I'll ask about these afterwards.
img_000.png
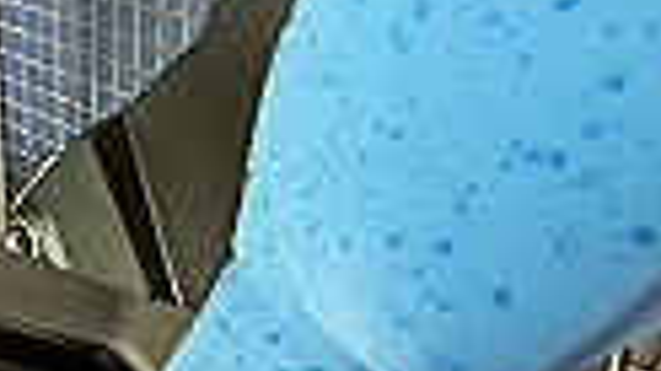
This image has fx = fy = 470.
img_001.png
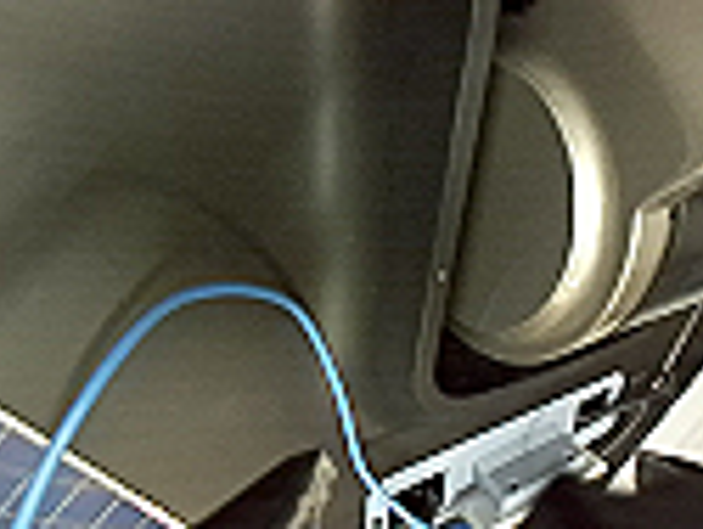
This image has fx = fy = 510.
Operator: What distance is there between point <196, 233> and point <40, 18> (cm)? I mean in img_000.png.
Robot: 68.5 cm
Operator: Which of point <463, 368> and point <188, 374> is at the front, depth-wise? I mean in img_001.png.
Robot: point <188, 374>
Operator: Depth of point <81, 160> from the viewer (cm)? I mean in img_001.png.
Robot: 15.0 cm
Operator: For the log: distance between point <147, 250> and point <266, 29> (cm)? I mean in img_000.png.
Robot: 27.2 cm
